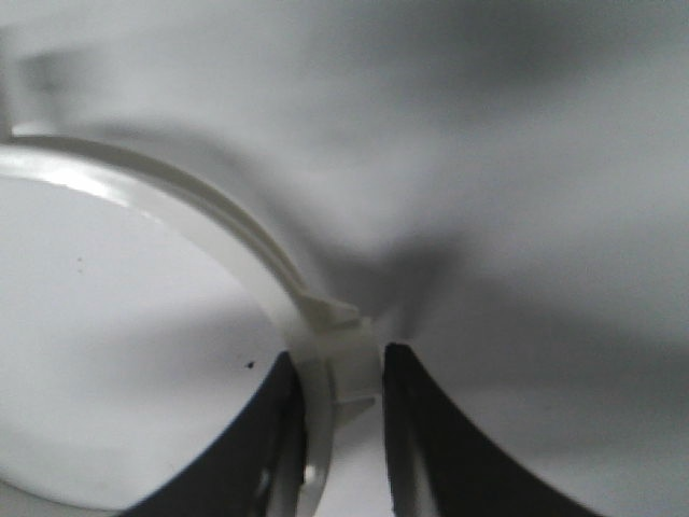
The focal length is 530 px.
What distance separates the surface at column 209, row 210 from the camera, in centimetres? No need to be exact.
10 cm

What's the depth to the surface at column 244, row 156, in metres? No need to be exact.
0.12 m

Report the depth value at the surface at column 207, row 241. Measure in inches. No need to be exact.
4 in

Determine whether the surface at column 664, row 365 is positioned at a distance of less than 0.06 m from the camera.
No

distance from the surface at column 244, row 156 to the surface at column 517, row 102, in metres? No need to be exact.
0.06 m

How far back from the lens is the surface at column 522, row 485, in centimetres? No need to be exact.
7 cm

